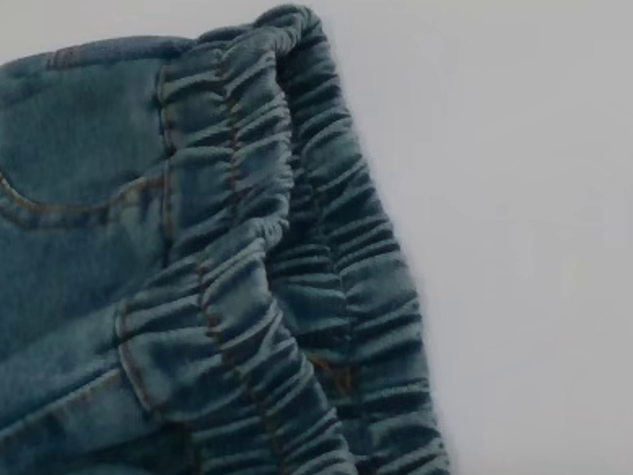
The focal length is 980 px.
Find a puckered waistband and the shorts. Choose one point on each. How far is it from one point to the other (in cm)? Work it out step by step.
Puckered waistband: pixel (270, 342), depth ≈ 25.3 cm
Shorts: pixel (43, 371), depth ≈ 27.3 cm
Difference in the image plane ≈ 6.2 cm
Depth difference = 27.3 − 25.3 = 2.0 cm
Distance = √(difference in the image plane² + depth difference²) = √(6.2² + 2.0²) = 6.5 cm
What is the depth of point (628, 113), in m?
0.261
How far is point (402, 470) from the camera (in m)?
0.240
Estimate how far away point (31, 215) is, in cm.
33.2
